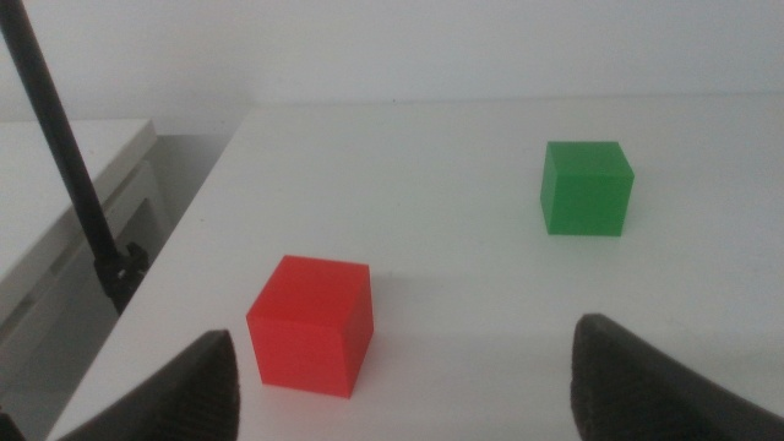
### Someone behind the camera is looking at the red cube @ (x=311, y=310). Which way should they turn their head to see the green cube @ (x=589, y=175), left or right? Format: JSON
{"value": "right"}

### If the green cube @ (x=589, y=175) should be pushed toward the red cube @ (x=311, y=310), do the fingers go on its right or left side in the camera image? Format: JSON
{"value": "right"}

